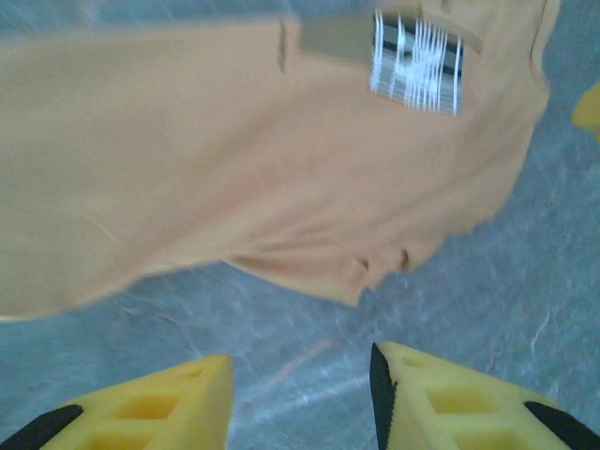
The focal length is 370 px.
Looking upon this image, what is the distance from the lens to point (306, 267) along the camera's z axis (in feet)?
0.767

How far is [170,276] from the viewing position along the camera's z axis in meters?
0.229

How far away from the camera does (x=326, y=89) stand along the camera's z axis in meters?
0.228

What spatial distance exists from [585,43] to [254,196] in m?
0.369

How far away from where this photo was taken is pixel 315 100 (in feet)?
0.742

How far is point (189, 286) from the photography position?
0.762ft

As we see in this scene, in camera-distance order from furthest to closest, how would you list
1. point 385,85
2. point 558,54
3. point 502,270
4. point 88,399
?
1. point 558,54
2. point 502,270
3. point 385,85
4. point 88,399

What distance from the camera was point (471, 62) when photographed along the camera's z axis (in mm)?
281

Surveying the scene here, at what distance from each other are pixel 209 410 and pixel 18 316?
0.188m

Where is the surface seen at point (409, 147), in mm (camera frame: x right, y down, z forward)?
(80, -55, 258)

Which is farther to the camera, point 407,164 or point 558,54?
point 558,54

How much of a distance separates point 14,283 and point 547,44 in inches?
18.05

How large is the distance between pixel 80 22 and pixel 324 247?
19.8 centimetres

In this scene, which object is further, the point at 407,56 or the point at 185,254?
the point at 407,56

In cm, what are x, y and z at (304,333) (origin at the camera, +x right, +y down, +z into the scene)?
(0.6, 7.5, 25.7)

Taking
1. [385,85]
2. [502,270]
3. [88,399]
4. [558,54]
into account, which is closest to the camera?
[88,399]

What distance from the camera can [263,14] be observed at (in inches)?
9.87

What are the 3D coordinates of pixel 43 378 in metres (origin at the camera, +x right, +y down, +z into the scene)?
(-0.142, 0.086, 0.206)

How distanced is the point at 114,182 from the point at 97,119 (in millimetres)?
39

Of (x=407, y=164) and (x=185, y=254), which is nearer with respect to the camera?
(x=185, y=254)

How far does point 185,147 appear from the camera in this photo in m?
0.213

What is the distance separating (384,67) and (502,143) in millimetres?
132

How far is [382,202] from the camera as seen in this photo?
25.2 centimetres
